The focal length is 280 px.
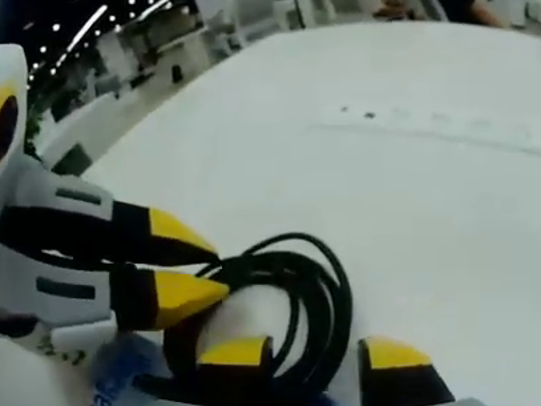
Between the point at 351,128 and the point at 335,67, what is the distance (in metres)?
0.212

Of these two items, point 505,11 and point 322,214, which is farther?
point 505,11

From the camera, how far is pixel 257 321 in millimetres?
149

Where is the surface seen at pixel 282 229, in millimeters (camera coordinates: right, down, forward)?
(8, 18, 194)

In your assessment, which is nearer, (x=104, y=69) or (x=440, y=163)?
(x=440, y=163)

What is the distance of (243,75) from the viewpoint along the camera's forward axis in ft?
1.765

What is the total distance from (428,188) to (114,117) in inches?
80.52

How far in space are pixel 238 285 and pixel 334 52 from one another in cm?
48.5

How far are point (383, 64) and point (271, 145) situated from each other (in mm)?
246

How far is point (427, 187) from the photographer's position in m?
0.175

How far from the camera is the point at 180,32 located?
4.331m

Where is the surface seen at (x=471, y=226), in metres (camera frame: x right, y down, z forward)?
(0.121, 0.014, 0.139)

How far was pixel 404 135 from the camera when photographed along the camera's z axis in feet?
0.739

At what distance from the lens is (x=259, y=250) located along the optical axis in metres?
0.186

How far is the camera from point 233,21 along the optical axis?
6.565 ft

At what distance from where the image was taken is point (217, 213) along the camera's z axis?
23.1cm

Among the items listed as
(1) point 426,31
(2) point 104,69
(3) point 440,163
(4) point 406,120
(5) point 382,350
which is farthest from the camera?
(2) point 104,69

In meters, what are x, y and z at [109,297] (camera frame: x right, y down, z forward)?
(-0.068, 0.037, 0.098)

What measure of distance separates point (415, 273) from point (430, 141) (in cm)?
12.9

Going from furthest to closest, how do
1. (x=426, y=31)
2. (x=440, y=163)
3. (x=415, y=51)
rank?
(x=426, y=31) > (x=415, y=51) > (x=440, y=163)

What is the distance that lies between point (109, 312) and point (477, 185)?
22.6 centimetres

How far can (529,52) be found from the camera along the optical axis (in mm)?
310

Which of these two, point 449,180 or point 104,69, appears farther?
point 104,69
